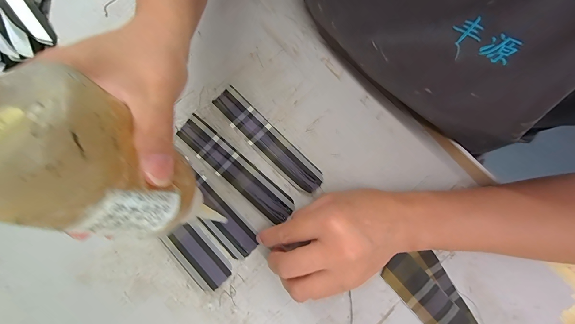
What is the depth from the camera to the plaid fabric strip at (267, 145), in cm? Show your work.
Edge pixels: (220, 95), (317, 188)
Real span parallel to the image plane ≈ 14.0 cm
Apparent span = √((317 − 220)² + (188 − 95)²) = 134 px
Focal length ≈ 270 px
Distance from the camera = focal length × real span ÷ apparent span = 270 × 14.0 ÷ 134 = 28.2 cm
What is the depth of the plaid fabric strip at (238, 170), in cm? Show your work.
Edge pixels: (185, 122), (288, 216)
Real span parallel to the image plane ≈ 14.0 cm
Apparent span = √((288 − 185)² + (216 − 122)²) = 139 px
Distance from the camera = focal length × real span ÷ apparent span = 270 × 14.0 ÷ 139 = 27.2 cm
